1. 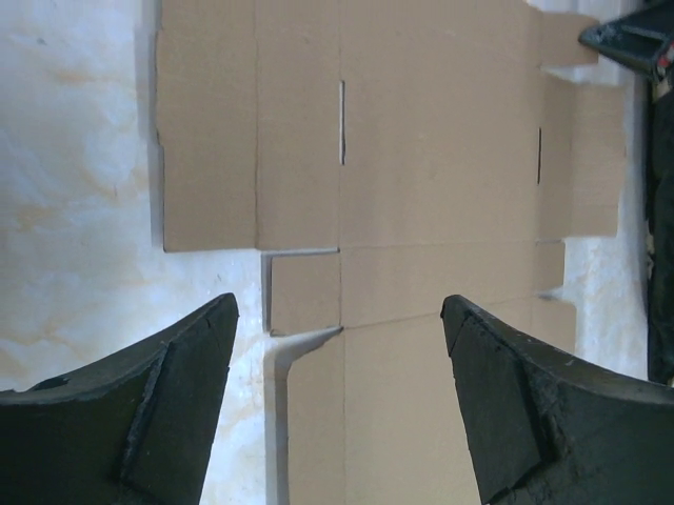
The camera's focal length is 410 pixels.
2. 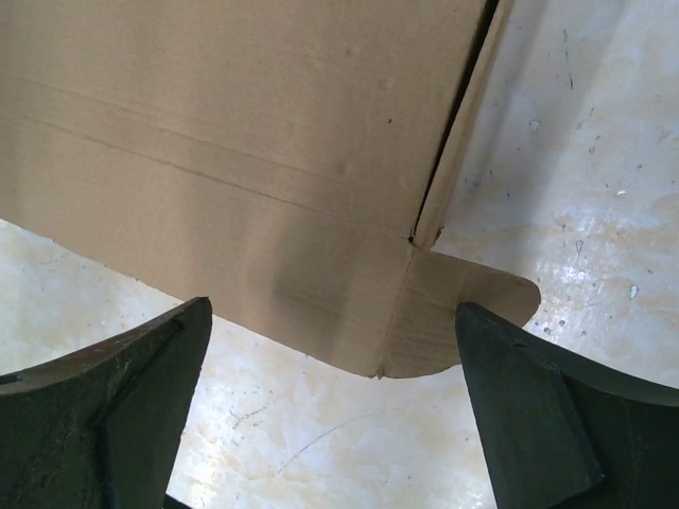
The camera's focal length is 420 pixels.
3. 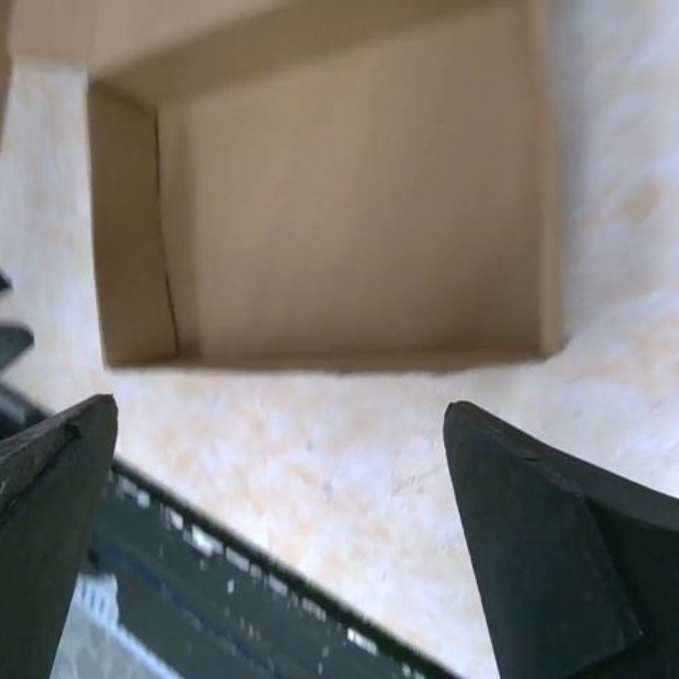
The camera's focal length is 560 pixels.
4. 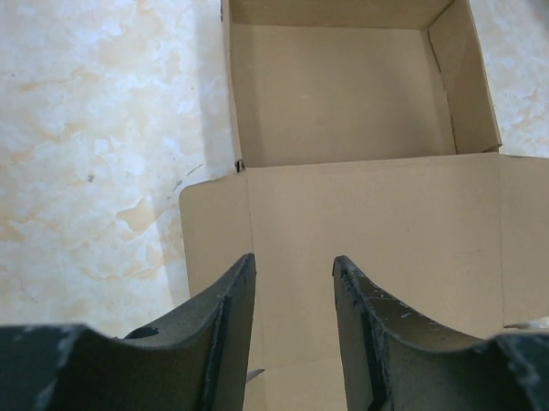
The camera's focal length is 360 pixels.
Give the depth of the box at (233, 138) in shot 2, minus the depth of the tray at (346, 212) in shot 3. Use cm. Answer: -17.2 centimeters
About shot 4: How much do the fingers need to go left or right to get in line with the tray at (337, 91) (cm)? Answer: right by 4.3 centimeters
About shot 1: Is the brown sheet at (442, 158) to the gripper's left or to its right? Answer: right
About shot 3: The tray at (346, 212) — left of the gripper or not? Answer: no
